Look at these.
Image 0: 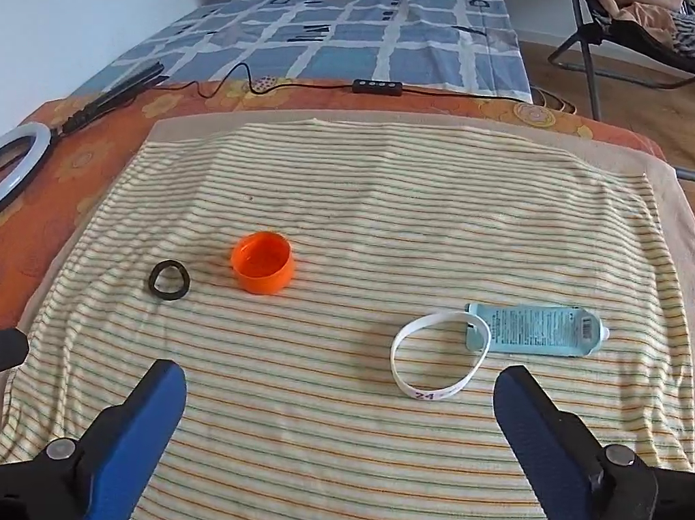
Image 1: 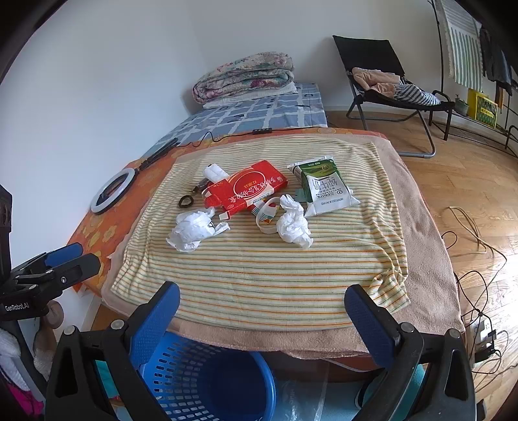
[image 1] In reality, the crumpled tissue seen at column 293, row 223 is 4.5 centimetres wide.
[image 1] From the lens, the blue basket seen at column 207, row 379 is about 39.8 centimetres away.
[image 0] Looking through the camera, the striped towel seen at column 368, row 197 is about 36.9 centimetres away.
